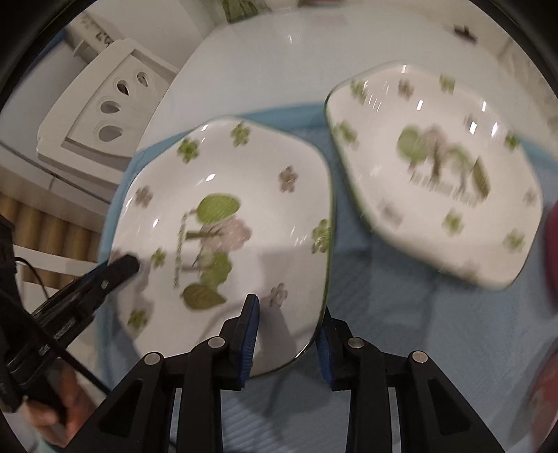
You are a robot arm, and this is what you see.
Q: Tell me: the spot at (151,235) or the spot at (228,363), which is nearer the camera?
A: Closer: the spot at (228,363)
Q: How far off is the spot at (291,117) from whoever took this picture?
A: Around 16.1 cm.
Q: For the log: distance between the spot at (204,134) and the spot at (444,165)?
A: roughly 19.2 cm
Q: Which of the spot at (444,165) and the spot at (154,302) is the camera farther from?
A: The spot at (154,302) is further.
